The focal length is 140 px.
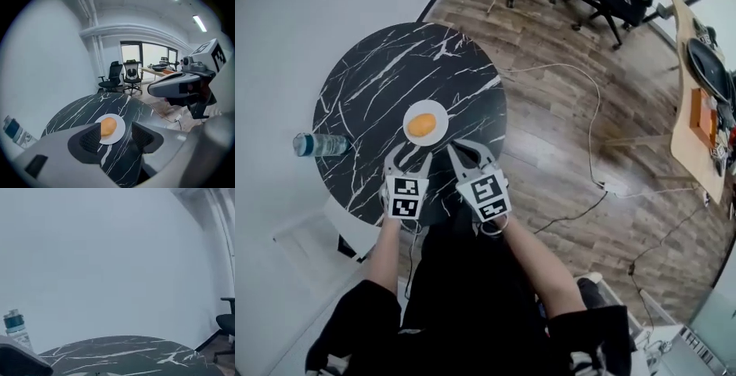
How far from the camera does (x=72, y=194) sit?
3.077ft

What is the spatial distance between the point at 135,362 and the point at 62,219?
0.950m

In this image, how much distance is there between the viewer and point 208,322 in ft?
5.449

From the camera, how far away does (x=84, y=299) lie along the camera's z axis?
868 mm

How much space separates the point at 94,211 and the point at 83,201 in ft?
0.390

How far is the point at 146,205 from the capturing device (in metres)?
1.309

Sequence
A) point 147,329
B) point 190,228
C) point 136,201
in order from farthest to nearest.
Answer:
1. point 190,228
2. point 136,201
3. point 147,329

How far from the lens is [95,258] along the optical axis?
0.953 metres

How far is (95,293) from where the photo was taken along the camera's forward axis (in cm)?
91.2

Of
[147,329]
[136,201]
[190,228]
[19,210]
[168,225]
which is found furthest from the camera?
[190,228]

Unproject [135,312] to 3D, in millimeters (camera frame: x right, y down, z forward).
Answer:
(146, 239, 1060)

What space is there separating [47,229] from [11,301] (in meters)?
0.509

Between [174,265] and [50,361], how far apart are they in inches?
53.24

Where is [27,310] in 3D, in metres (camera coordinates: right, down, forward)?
(-0.526, 0.155, 0.679)

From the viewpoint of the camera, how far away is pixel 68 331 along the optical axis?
0.784 meters

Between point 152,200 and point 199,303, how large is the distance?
1.290 metres

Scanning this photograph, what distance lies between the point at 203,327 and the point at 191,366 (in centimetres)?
157.2

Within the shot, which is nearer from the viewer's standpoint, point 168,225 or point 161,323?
point 161,323

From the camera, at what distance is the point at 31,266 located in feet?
2.402

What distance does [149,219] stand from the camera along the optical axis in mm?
1290

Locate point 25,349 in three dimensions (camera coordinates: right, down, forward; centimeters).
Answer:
(-13.7, 9.8, 15.9)

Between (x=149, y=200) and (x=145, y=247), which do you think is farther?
(x=149, y=200)

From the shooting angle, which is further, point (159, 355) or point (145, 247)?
point (145, 247)
